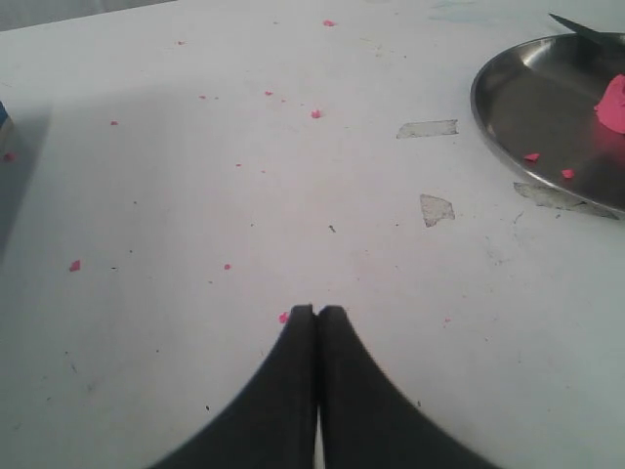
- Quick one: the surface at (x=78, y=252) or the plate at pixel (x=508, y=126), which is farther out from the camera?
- The plate at pixel (x=508, y=126)
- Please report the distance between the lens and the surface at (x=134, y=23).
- ~22.7in
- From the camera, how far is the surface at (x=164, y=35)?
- ~21.6in
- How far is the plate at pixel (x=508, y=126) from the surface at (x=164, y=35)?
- ~15.2in
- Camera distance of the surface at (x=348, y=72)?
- ~18.3in
